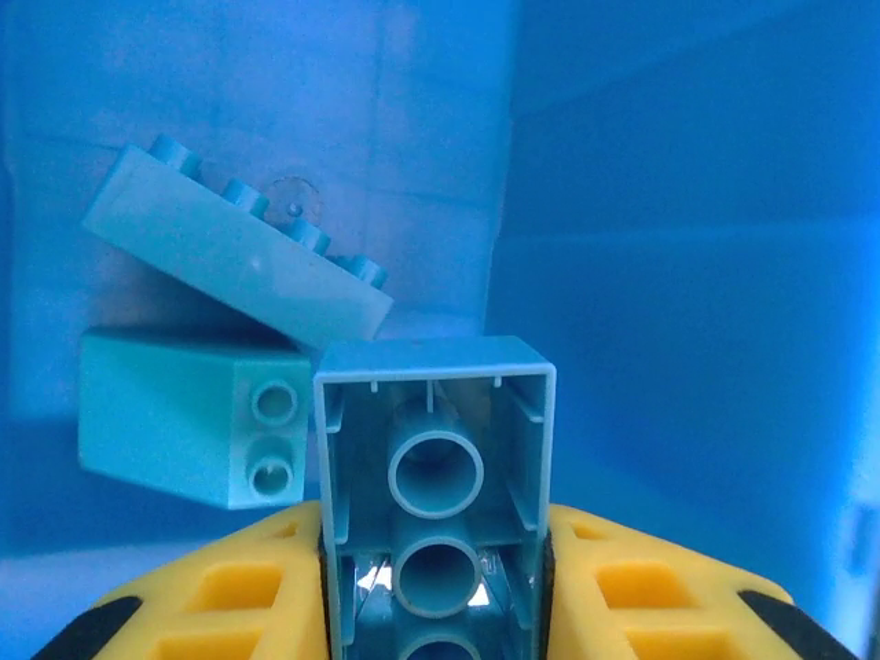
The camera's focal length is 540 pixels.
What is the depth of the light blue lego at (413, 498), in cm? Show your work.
Real size ≈ 3.1 cm
Edges: (322, 498), (547, 498)
Apparent size = 547 − 322 = 225 px
Distance = focal length × real size ÷ apparent size = 540 × 3.1 ÷ 225 = 7.4 cm
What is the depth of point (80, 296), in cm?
12.8
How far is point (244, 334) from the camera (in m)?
0.14
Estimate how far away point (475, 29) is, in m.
0.16
